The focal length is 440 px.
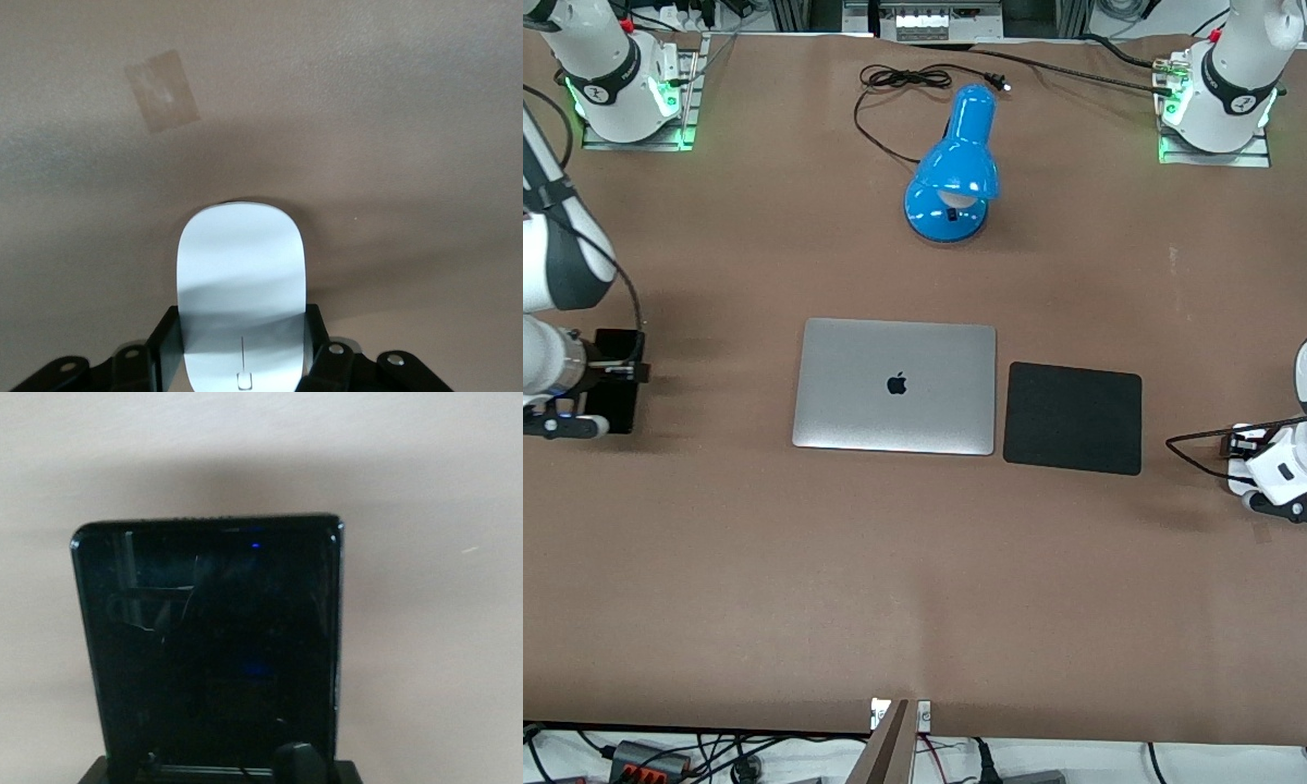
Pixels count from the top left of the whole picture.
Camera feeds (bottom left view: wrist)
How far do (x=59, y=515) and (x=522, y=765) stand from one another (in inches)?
10.34

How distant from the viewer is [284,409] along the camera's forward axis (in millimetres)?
172

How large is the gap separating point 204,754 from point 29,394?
148mm

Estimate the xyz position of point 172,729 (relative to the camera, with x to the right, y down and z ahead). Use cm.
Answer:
(-2.6, 4.2, 12.5)

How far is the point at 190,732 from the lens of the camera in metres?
0.12

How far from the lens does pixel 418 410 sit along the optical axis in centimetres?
17.3

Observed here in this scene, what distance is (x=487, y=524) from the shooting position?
0.19 meters

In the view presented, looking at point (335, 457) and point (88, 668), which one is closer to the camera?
point (335, 457)

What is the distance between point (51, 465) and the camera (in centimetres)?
17.7

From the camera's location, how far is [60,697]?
0.696 ft

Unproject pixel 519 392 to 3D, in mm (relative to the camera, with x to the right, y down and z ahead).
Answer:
(98, -74, 171)

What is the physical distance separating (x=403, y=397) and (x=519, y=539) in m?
0.08

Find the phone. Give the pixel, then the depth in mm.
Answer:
(212,683), 121 mm

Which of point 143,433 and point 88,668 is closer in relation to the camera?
point 143,433

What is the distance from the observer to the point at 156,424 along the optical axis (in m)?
0.17

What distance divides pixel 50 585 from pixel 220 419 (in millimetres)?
103

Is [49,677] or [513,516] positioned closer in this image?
[513,516]

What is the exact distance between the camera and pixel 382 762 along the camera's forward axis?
0.23 meters
